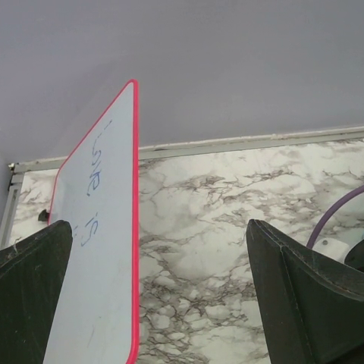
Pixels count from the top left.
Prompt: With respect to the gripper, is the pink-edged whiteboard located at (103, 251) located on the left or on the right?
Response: Left

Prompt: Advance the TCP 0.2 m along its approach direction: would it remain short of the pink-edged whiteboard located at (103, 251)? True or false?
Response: False

